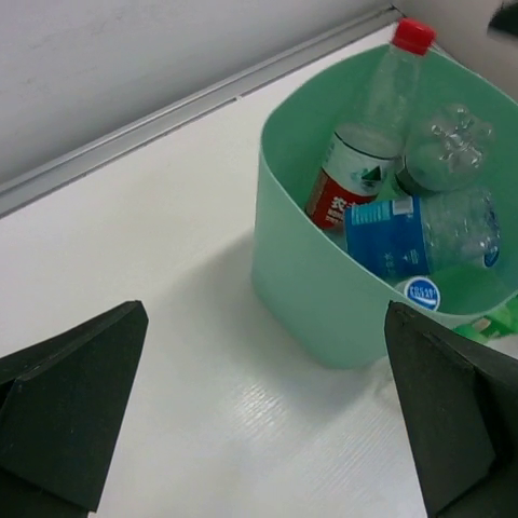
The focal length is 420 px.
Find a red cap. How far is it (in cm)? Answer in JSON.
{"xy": [413, 37], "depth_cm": 31.8}
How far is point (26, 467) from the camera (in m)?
0.083
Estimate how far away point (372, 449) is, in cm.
46.1
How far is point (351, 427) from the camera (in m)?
0.467
